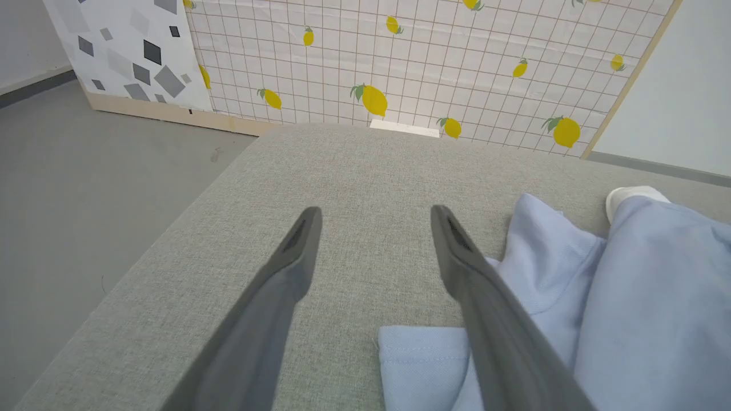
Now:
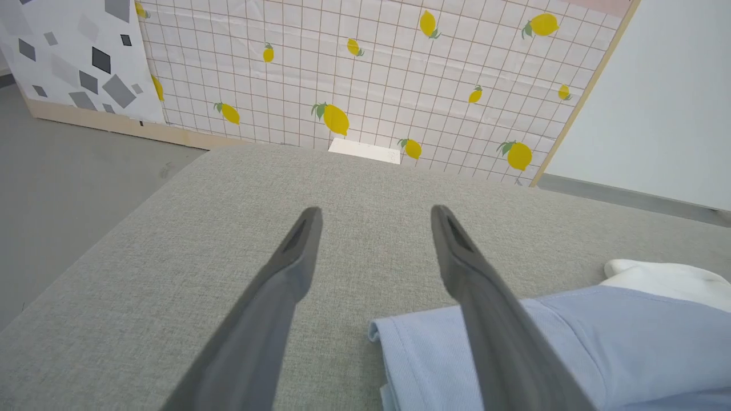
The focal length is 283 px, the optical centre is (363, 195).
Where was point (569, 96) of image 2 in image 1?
[622, 66]
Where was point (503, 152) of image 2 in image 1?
[549, 128]
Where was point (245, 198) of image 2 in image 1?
[309, 172]
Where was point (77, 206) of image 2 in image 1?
[140, 189]
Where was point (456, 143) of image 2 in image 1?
[498, 120]
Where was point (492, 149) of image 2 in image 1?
[537, 126]
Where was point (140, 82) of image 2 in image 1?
[188, 72]
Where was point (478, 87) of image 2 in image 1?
[524, 60]
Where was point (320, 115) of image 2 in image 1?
[358, 97]
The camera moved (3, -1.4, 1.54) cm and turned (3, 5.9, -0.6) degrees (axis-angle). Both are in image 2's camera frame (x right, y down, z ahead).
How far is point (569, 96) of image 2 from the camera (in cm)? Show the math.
Same point in image 1: (622, 66)
Lens distortion: too large to triangulate
Depth by eye ≈ 72.0 cm
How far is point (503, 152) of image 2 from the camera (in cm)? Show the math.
Same point in image 1: (549, 128)
Lens distortion: small
Corrected for the turn = (549, 128) rotated by (-3, -5.9, 0.6) degrees = (509, 149)
Parallax in x = 509 − 503 = 6 px, too small to triangulate
Depth by eye ≈ 82.9 cm
